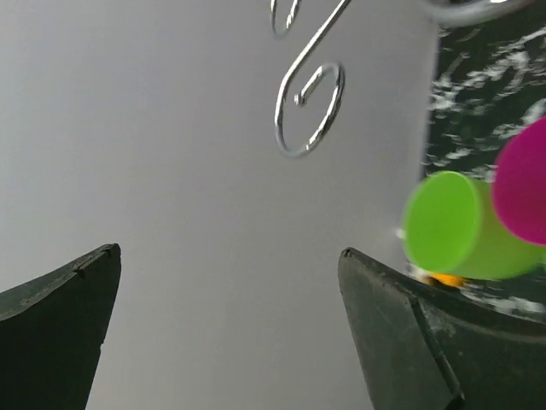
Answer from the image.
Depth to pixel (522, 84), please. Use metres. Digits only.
0.470
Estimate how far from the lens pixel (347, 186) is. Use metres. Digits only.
0.578
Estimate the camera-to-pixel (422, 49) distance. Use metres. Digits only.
0.635
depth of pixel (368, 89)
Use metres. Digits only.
0.600
